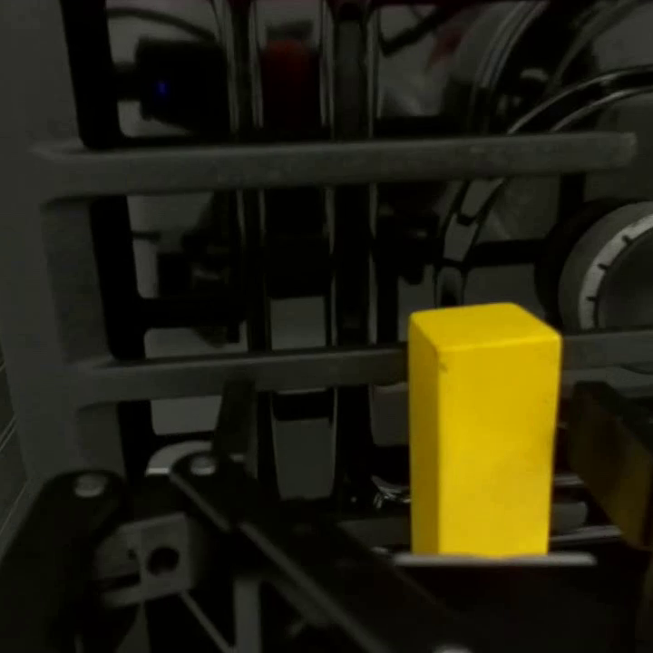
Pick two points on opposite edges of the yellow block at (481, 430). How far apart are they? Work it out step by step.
Actual span ≈ 3.3 cm
Opposite edges: (408, 430), (556, 430)
Apparent span = 556 - 408 = 148 px
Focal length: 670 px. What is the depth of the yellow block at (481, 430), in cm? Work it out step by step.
Depth = focal length * actual span / apparent span = 670 * 3.3 / 148 = 14.9 cm
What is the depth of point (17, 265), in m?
0.147
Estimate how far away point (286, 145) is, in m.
0.148
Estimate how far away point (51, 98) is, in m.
0.139
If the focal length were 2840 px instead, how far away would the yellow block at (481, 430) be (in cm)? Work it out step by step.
Depth = focal length * actual span / apparent span = 2840 * 3.3 / 148 = 63.3 cm
